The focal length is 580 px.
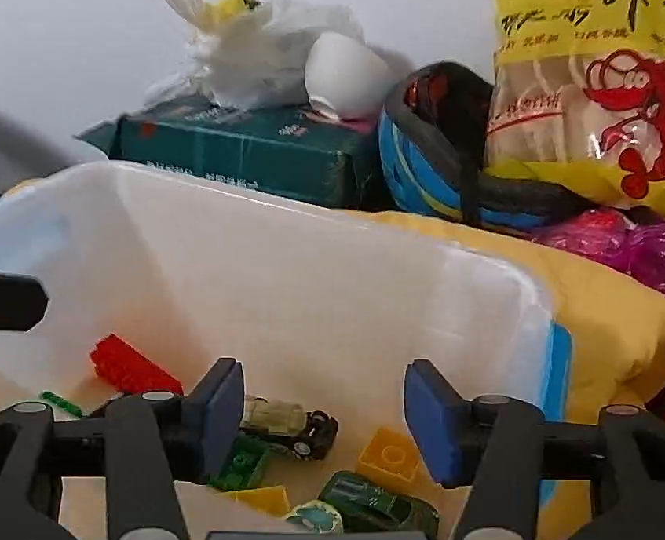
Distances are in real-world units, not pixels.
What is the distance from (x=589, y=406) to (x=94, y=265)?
30.6cm

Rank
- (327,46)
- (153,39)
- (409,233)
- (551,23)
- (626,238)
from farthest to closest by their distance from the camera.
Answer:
(153,39) → (327,46) → (551,23) → (626,238) → (409,233)

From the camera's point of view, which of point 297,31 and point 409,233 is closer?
point 409,233

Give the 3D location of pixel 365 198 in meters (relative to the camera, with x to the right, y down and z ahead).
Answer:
(0.031, -0.067, 0.555)

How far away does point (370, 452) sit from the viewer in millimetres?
308

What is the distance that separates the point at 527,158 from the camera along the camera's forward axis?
0.487 m

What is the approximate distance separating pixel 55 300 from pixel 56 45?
0.656 m

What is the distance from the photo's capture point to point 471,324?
0.893 ft

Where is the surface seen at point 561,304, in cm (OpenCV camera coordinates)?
(15.3, 2.4, 37.2)

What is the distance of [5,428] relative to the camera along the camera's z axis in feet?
0.261

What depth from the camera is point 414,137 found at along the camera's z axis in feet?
1.624

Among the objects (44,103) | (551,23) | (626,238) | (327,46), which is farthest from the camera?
(44,103)

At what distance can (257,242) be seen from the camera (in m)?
0.309

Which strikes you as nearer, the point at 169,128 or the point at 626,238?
the point at 626,238

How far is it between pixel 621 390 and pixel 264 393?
21.2 centimetres

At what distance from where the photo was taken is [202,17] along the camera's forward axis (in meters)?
0.521

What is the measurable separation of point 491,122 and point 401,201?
0.373 feet

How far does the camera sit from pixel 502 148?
509 mm

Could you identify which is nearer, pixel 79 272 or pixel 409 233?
pixel 409 233

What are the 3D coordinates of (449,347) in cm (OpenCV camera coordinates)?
(5.8, 3.8, 28.5)

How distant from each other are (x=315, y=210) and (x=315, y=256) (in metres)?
0.023

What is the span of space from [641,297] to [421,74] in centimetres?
33.9

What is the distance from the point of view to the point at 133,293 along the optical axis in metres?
0.357
